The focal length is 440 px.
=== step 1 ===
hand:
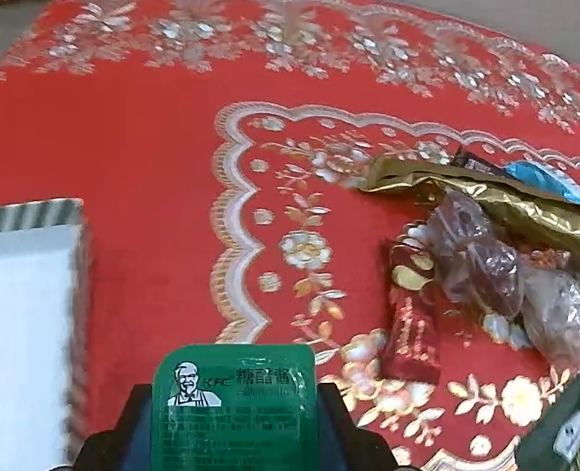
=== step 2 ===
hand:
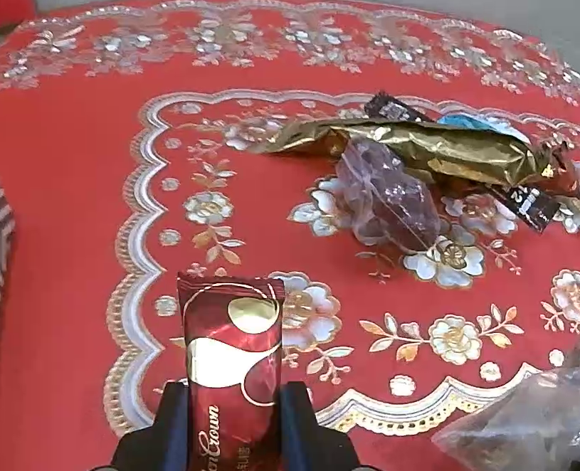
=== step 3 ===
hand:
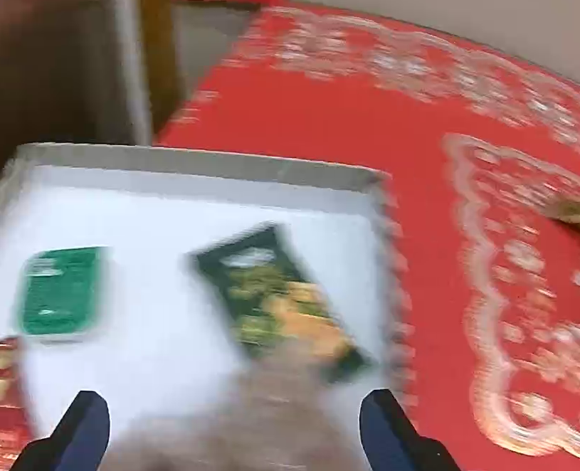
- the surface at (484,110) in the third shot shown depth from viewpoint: 16.6 inches
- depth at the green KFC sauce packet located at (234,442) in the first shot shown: 3.9 inches
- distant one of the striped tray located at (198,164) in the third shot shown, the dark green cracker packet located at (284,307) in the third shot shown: the striped tray
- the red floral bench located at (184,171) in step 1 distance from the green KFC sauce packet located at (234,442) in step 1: 8.0 inches
